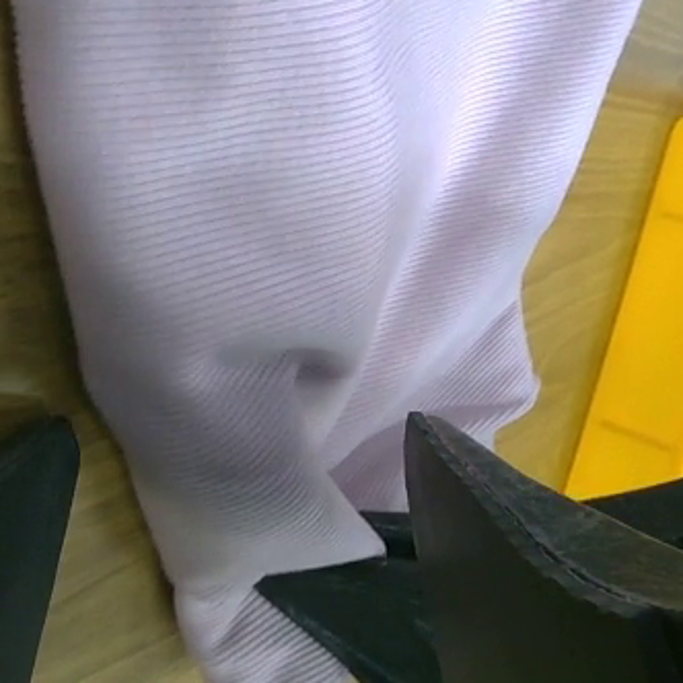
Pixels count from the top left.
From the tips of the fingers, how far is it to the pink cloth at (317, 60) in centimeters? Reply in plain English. Right now, the pink cloth at (317, 60) is 6.6 cm from the gripper tips.
